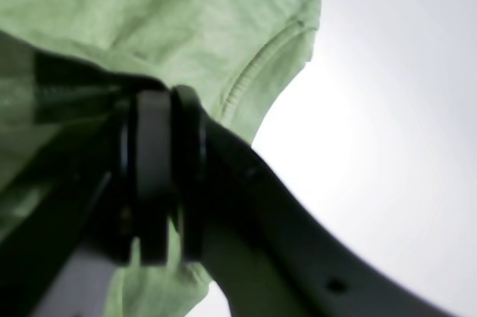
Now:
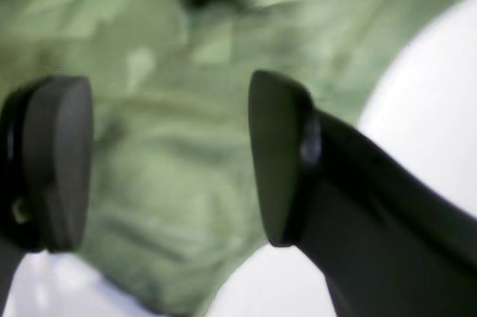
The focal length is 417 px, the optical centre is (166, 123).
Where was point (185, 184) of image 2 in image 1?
hidden
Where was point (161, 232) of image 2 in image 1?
out of view
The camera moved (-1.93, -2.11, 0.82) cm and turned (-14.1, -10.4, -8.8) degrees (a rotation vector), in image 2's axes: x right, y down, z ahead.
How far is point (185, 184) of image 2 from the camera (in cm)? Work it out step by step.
Match in image 1: hidden, so can't triangulate
Estimated depth ≈ 20.5 cm
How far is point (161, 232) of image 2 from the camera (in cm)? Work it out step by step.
Match in image 1: out of view, so can't triangulate
Estimated depth ≈ 20.8 cm
